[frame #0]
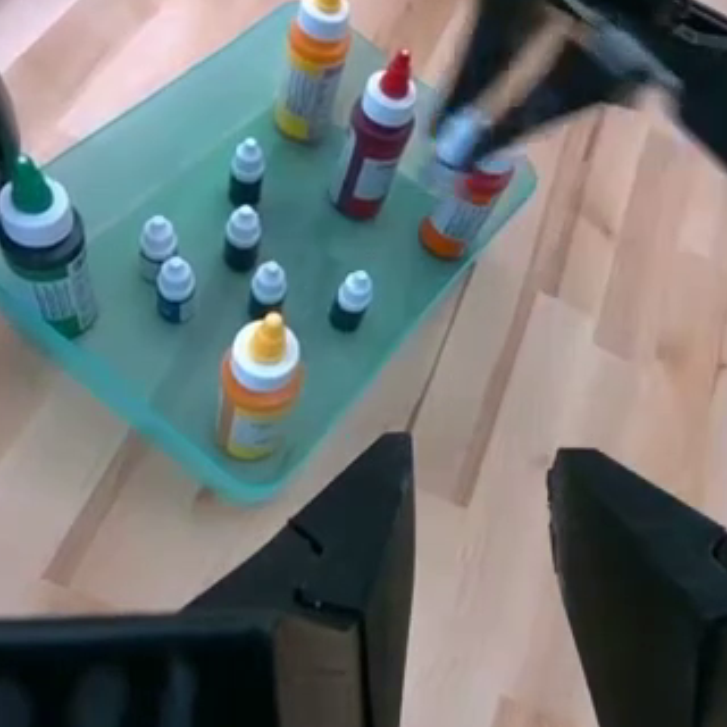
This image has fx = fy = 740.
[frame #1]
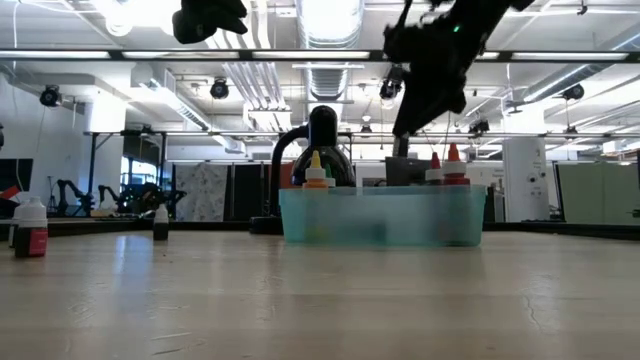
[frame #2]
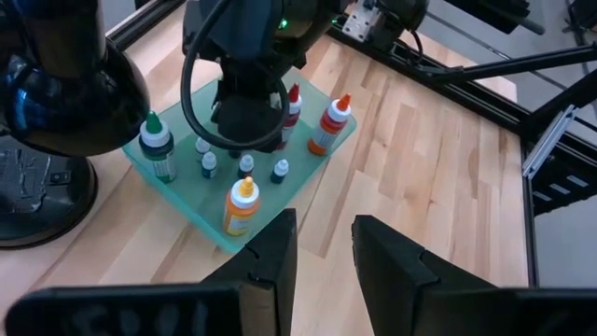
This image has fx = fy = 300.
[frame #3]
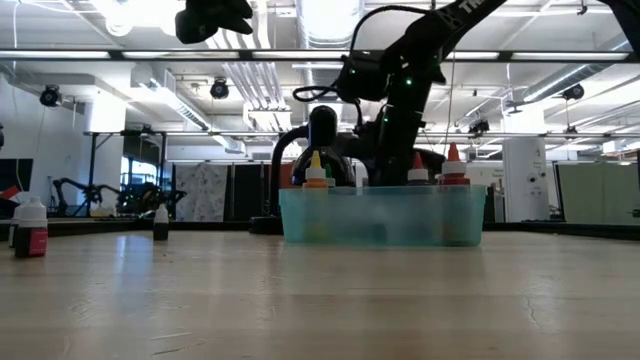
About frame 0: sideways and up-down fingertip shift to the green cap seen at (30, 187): left 0.167 m, up 0.014 m
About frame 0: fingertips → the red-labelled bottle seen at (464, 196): 0.321 m
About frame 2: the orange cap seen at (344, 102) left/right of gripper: right
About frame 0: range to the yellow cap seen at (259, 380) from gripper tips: 0.201 m
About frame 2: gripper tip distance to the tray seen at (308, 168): 0.345 m
